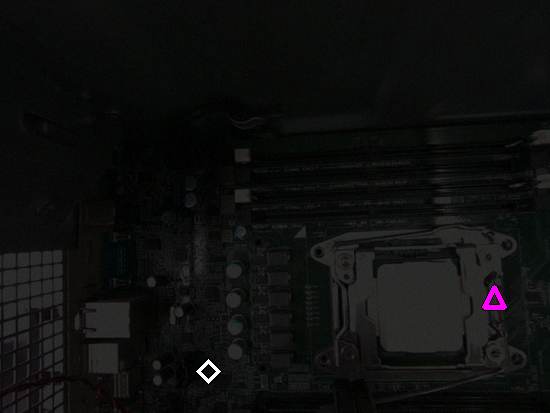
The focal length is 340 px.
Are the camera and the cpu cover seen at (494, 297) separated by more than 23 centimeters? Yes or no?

no

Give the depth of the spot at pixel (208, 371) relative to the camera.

18.1 centimeters

